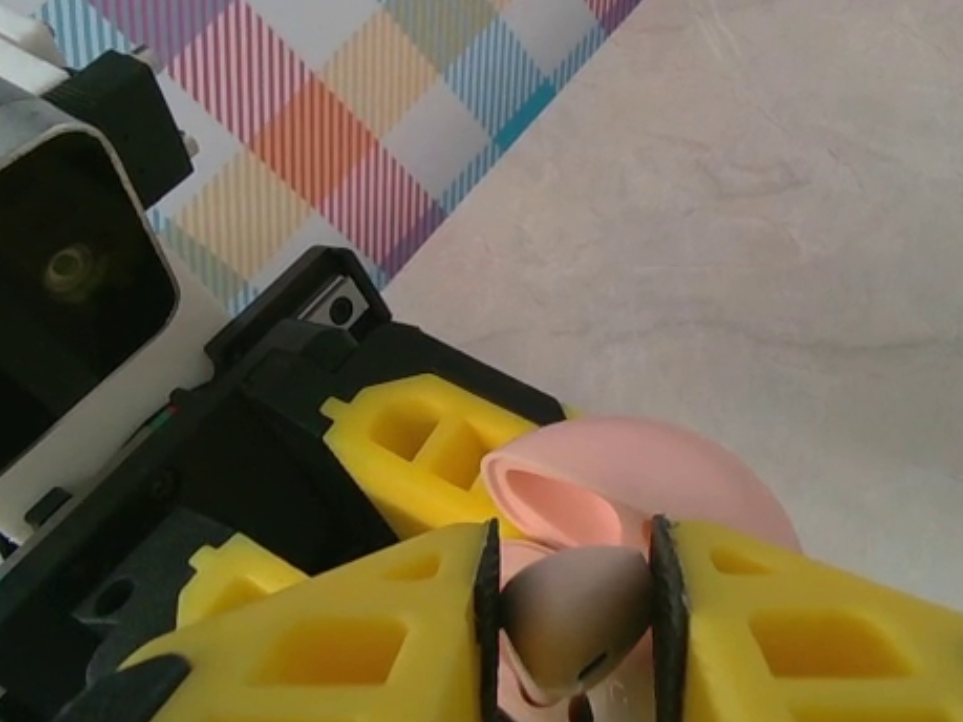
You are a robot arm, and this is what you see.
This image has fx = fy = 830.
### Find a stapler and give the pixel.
I don't see a stapler.

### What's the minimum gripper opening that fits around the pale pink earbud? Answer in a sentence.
That'd be about 15 mm.

